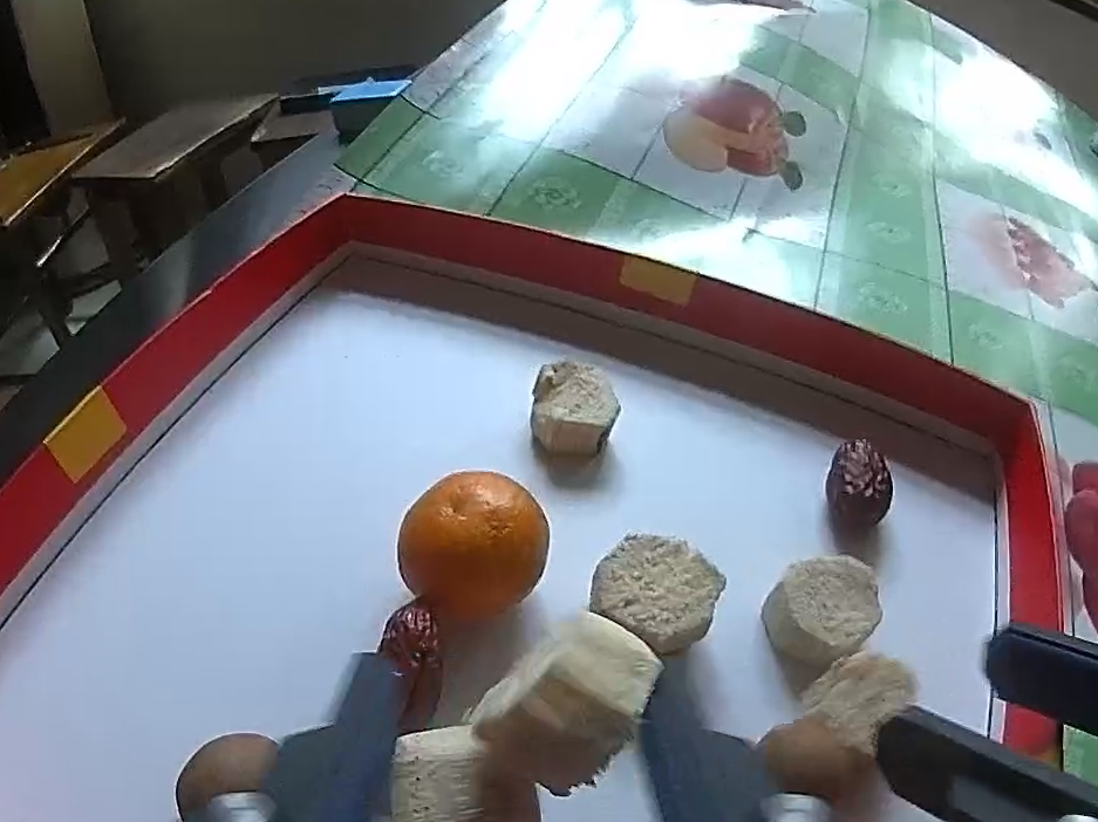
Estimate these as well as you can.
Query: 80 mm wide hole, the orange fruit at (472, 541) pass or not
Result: yes
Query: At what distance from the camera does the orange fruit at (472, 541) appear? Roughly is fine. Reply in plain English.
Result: 151 mm or so.
